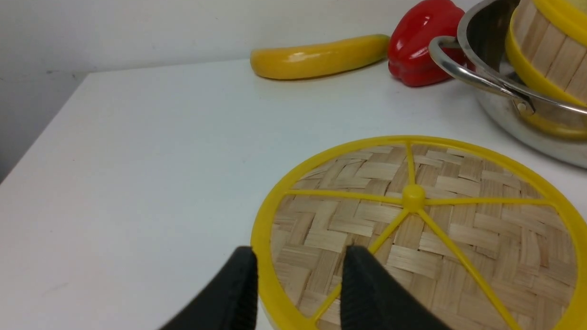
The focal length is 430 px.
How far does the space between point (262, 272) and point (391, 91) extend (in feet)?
0.975

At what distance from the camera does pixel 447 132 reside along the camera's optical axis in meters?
0.431

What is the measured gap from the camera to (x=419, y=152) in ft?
1.284

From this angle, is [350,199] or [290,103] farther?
[290,103]

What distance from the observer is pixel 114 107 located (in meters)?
0.547

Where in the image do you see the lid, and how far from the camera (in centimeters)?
(436, 231), 30.5 centimeters

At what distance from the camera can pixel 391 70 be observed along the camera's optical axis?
51.7 centimetres

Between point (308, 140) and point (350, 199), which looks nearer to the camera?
point (350, 199)

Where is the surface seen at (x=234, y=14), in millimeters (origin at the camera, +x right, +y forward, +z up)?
(-79, 584, 203)

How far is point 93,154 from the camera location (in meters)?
0.467

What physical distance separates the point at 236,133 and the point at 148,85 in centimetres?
19.5

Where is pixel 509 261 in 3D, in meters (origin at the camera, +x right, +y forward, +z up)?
(0.143, 0.287, -0.064)

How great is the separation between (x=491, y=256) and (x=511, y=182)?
3.35 inches

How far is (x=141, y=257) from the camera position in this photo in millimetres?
338

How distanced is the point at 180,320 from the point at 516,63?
0.392m

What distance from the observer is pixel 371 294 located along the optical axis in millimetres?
88

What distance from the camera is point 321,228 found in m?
0.329

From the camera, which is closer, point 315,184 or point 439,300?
point 439,300
